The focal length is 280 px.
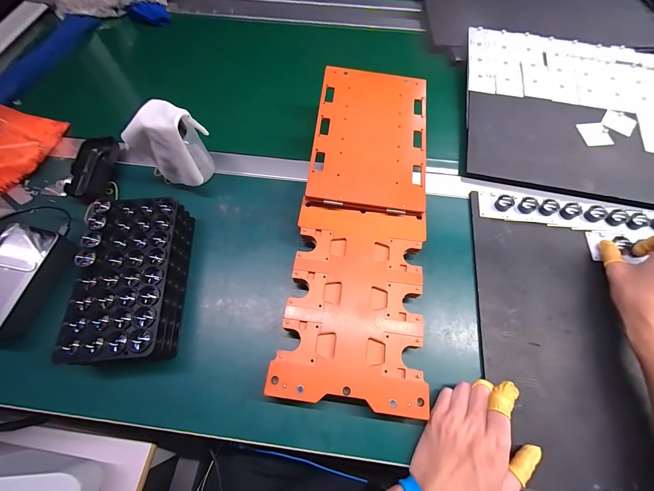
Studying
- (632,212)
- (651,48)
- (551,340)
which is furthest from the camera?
(651,48)

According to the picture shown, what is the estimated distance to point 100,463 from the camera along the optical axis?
42.7 centimetres

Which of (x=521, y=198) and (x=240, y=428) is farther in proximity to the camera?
(x=521, y=198)

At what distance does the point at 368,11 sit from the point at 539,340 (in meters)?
0.731

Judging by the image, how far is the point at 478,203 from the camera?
16.46 inches

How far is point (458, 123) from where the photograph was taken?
1.707ft

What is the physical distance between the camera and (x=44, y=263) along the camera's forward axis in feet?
1.082

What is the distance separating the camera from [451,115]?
0.532 meters

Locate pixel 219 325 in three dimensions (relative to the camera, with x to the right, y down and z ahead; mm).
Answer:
(-134, 99, 346)

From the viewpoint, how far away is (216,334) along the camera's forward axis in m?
0.342

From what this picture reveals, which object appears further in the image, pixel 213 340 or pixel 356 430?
pixel 213 340

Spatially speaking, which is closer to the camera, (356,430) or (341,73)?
(356,430)

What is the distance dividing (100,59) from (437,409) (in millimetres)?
1047

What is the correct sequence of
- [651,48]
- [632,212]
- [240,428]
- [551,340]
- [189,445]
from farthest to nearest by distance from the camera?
[189,445]
[651,48]
[632,212]
[551,340]
[240,428]

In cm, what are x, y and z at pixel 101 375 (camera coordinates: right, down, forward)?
(-25.9, 15.0, 31.9)

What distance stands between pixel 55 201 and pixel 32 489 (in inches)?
14.70

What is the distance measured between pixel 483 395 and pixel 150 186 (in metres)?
0.519

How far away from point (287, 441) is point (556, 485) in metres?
0.278

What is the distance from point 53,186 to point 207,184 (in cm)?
22.4

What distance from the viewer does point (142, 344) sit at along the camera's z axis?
28.7 centimetres

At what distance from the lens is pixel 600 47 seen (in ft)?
1.752

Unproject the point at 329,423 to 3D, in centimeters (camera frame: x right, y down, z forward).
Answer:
(0.2, 19.7, 30.6)

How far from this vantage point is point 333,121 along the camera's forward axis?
15.79 inches
